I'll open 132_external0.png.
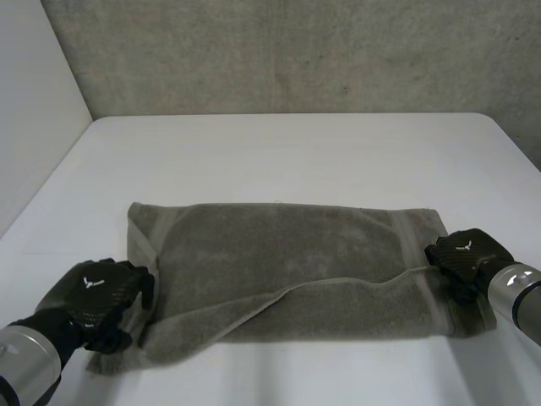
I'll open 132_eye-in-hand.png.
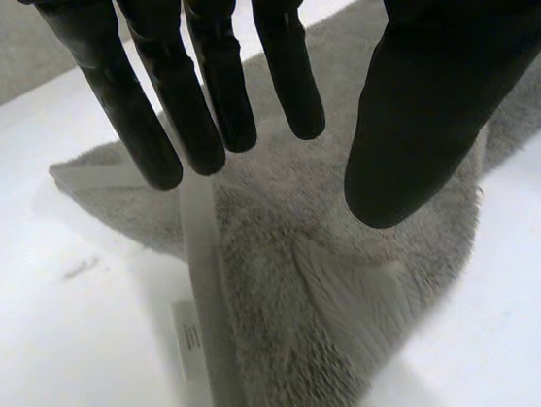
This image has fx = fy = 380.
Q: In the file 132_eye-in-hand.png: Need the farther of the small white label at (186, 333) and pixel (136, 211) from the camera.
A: pixel (136, 211)
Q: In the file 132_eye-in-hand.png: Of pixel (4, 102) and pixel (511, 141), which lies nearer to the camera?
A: pixel (511, 141)
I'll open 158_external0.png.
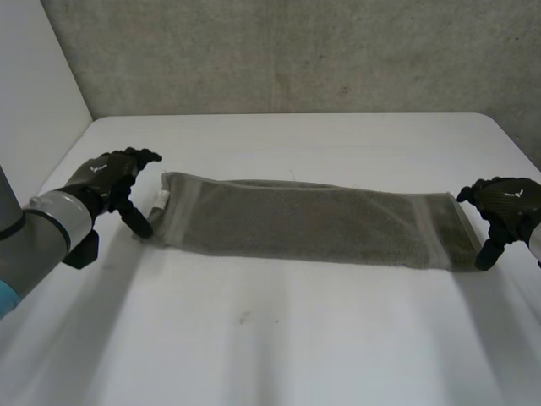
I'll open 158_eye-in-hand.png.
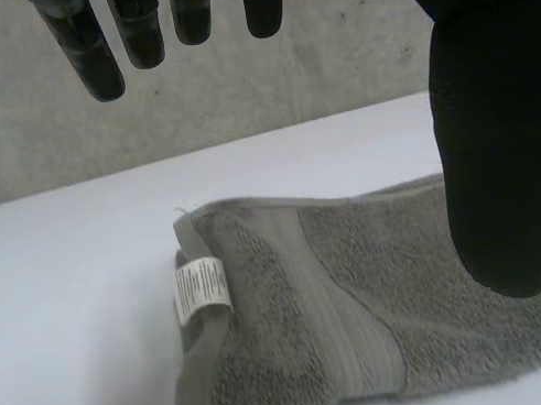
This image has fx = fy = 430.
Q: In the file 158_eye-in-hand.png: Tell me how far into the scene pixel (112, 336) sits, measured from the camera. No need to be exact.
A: 296 millimeters
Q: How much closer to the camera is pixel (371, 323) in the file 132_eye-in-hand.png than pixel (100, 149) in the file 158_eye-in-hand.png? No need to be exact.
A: 456 millimeters
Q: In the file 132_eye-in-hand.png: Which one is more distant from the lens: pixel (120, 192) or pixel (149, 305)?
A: pixel (120, 192)
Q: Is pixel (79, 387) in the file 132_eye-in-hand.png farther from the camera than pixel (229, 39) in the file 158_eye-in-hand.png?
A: no
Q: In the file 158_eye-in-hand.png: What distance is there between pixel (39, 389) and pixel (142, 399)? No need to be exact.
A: 70 millimeters
